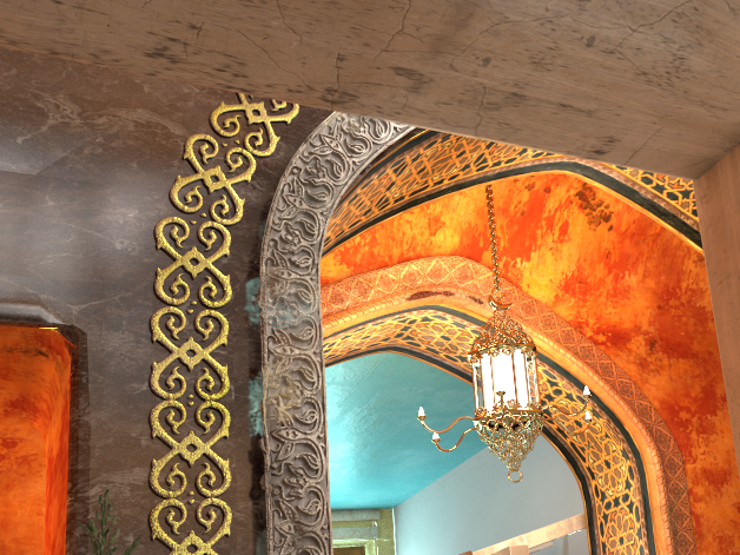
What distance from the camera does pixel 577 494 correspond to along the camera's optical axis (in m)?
10.2

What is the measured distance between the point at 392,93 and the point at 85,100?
2306 mm

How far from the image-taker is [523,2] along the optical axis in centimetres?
186

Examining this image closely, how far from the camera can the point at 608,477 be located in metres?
8.56

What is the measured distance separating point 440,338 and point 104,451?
5.14 meters

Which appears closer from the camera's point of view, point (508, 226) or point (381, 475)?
point (508, 226)

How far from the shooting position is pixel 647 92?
2079 millimetres

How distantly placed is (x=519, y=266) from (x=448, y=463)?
18.2ft

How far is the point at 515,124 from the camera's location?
86.3 inches

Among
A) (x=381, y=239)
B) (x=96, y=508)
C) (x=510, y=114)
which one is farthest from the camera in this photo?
(x=381, y=239)

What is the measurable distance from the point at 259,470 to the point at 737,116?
224 centimetres

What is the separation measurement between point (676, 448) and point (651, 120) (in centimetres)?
650

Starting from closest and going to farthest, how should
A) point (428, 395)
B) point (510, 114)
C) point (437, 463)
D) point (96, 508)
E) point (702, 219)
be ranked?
1. point (510, 114)
2. point (702, 219)
3. point (96, 508)
4. point (428, 395)
5. point (437, 463)

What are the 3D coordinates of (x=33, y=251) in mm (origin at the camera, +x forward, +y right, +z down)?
(3873, -1060, -65)

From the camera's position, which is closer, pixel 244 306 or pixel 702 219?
pixel 702 219

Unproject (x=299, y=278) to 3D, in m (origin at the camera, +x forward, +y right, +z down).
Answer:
(4.00, -0.25, 0.01)

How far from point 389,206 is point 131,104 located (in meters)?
1.58

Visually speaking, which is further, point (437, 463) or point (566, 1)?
point (437, 463)

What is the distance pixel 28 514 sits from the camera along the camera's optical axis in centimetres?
660

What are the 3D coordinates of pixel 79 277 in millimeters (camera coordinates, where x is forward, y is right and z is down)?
(3880, -931, 18)

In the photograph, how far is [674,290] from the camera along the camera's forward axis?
8.65 m

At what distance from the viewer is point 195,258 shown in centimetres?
403

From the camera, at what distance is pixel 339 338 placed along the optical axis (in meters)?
8.01
